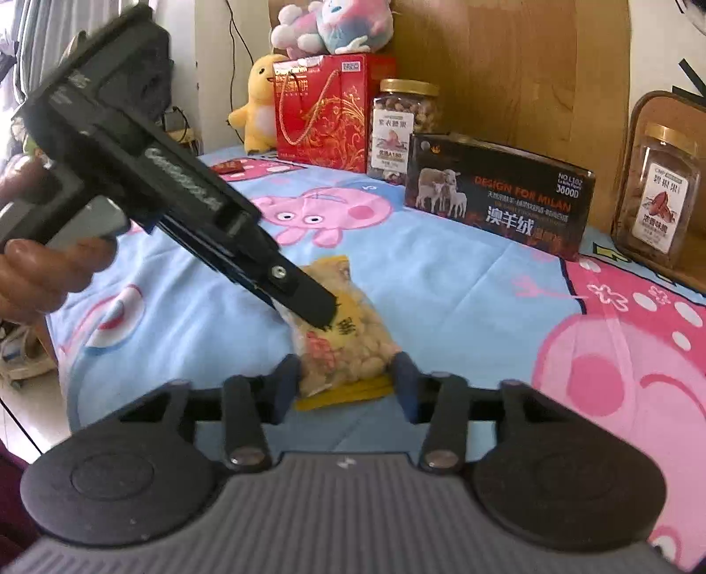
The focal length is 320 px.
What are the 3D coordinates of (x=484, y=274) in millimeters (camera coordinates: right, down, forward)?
(108, -6, 236)

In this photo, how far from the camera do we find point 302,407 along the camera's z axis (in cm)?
14.3

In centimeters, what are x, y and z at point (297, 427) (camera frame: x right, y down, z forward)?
(-2.1, 6.5, 13.7)

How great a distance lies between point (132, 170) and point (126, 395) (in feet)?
0.401

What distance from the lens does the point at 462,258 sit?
0.256 m

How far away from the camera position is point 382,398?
0.487 ft

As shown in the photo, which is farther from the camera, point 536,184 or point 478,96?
point 478,96

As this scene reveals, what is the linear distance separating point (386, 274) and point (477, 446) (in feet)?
0.480

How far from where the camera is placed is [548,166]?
0.241m

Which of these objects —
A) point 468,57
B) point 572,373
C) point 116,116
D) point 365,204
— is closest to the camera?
point 116,116

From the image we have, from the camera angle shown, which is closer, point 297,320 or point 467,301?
point 297,320

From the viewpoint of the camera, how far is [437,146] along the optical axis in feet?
1.012

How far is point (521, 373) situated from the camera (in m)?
0.153

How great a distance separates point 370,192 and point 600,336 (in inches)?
12.15

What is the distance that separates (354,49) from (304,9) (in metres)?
0.185

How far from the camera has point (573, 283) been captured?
0.225 meters

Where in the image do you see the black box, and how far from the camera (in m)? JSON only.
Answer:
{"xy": [499, 194], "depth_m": 0.285}

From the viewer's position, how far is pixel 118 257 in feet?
0.899
